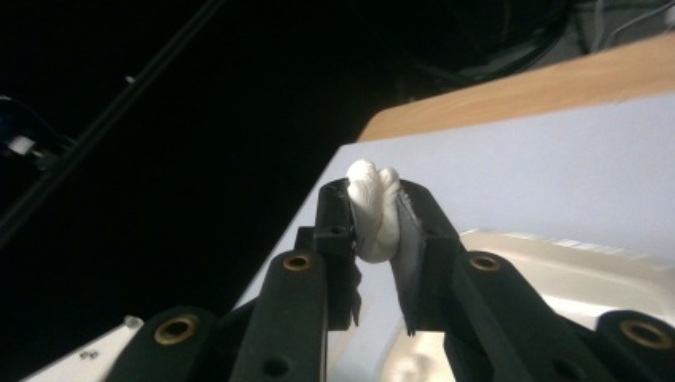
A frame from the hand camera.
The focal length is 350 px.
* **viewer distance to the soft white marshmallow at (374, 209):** 0.098 metres.
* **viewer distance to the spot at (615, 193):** 0.233 metres.
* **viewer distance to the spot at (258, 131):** 1.041 metres.
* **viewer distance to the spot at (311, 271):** 0.067 metres.
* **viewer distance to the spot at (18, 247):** 0.780 metres.
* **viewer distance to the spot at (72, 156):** 0.833 metres.
